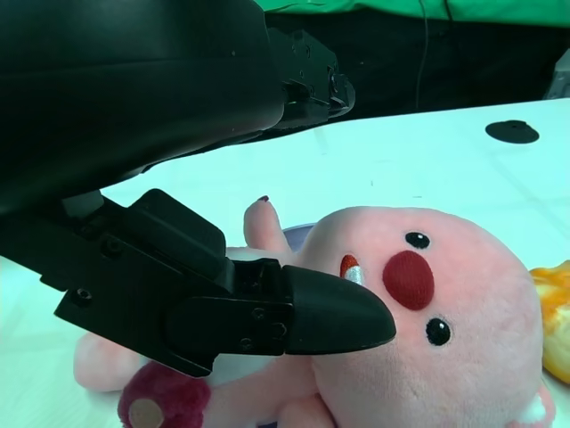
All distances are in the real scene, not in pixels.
Question: How much distance lies between the point at (450, 347) and the point at (304, 202), point to point?
Answer: 24.1 centimetres

Question: Find out if the point at (471, 260) is farther than 24 centimetres from the camera
(Y/N)
Answer: N

Question: dist the point at (24, 326) to the point at (265, 387)?
Answer: 22.6 centimetres

Question: Which of the point at (492, 384) or the point at (304, 202) is the shorter distance from the camera?
Answer: the point at (492, 384)

Question: Can you tell how far the point at (313, 89) is from the camera?
Answer: 12.1 centimetres

Question: Distance between the point at (313, 89) and the point at (471, 260) please
Answer: 9.4 centimetres

